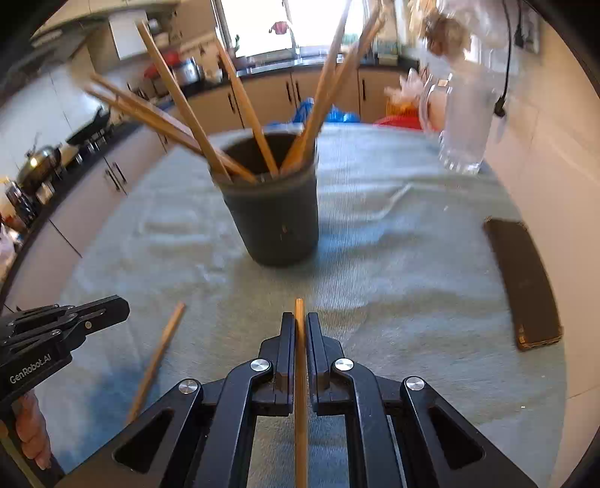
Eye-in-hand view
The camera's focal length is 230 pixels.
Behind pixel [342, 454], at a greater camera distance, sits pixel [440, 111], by 565 mm.
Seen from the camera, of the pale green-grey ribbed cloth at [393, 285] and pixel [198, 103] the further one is pixel [198, 103].
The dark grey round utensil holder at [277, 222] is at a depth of 168 mm.
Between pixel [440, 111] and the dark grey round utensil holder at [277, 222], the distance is 1001 mm.
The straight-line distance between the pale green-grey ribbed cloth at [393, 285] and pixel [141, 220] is 367 mm.
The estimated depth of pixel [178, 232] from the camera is 272 mm.
